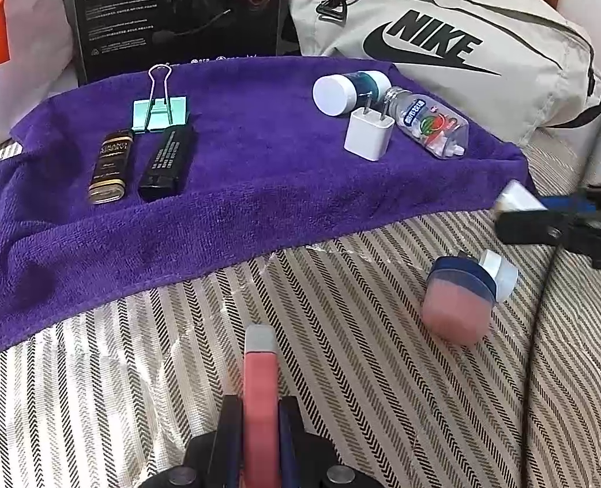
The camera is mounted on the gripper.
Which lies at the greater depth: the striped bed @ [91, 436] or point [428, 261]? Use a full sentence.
Between point [428, 261] and the striped bed @ [91, 436], the one that lies farther from the camera is point [428, 261].
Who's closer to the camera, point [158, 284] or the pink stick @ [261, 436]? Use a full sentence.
In the depth comparison of point [158, 284] and the pink stick @ [261, 436], the closer one is the pink stick @ [261, 436].
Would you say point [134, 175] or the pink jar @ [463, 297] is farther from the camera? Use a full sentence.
As for point [134, 175] and the pink jar @ [463, 297], the farther away is point [134, 175].
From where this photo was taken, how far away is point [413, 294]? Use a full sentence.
From the viewpoint of this photo, point [413, 294] is 0.168 m away.
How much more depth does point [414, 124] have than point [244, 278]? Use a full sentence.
Behind point [244, 278], at a greater camera distance, sits point [414, 124], by 0.112 m.
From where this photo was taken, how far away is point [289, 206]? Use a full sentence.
Relative to the camera, point [289, 206] sits at a depth of 0.159 m.
